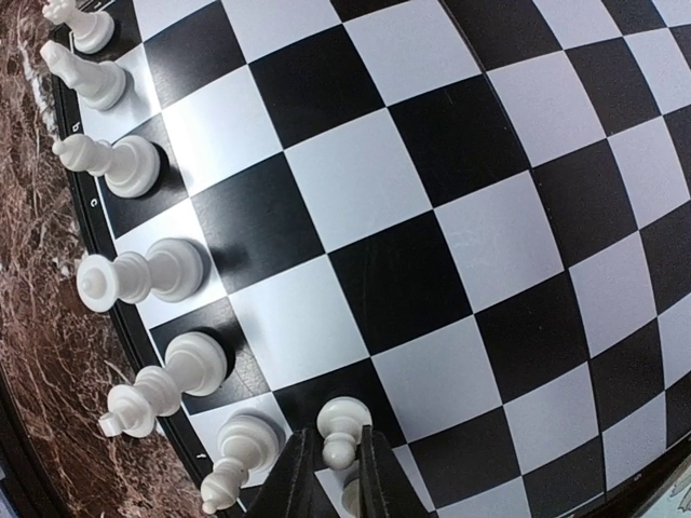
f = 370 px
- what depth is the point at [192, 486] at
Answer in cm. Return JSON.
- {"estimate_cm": 12.9}
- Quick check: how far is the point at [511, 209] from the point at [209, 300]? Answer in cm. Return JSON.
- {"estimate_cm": 9.1}
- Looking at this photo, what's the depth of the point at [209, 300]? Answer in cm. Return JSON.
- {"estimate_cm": 10.5}
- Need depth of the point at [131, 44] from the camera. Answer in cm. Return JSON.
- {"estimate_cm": 10.3}
